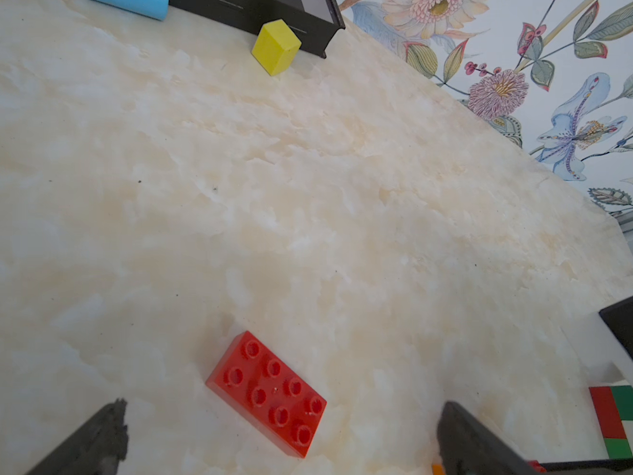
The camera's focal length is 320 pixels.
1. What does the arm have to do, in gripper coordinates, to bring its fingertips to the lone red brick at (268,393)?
0.8 cm left, 6.1 cm down and 5.9 cm forward
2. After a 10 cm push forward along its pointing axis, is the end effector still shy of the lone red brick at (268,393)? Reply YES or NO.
NO
